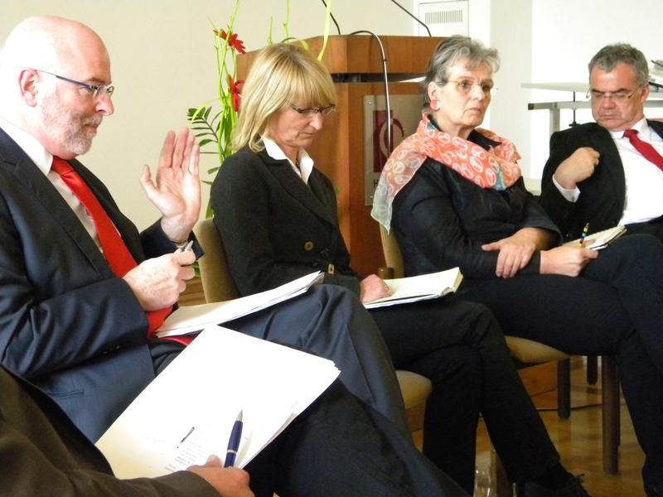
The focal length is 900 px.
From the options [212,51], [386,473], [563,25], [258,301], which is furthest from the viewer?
[563,25]

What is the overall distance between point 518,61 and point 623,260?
3702 millimetres

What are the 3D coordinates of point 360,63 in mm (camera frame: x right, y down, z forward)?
(96, -605, 2945)

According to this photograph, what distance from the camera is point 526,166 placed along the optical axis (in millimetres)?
6125

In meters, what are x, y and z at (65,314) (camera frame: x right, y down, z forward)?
(-0.46, 0.11, 1.55)

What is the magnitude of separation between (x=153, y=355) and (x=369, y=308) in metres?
0.69

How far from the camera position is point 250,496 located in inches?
48.9

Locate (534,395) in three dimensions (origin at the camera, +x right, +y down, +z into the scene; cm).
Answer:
(73, 53, 324)

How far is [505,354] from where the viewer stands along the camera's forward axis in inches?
87.0

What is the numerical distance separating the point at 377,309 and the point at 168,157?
0.63 m

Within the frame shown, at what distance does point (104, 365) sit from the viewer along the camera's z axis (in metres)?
1.59

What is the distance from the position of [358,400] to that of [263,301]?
11.3 inches

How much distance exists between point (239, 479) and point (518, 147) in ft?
16.6

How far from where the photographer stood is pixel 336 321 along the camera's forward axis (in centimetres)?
170

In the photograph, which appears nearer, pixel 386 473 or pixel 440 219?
pixel 386 473

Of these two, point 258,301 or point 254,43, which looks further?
point 254,43

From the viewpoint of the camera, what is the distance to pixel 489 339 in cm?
220

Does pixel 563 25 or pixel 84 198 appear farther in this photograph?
pixel 563 25

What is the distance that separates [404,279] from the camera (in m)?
2.39

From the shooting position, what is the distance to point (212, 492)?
1.17 metres

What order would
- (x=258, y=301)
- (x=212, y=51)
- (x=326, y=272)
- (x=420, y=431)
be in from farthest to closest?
(x=212, y=51) → (x=420, y=431) → (x=326, y=272) → (x=258, y=301)

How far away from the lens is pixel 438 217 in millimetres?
2588

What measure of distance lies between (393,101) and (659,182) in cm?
97
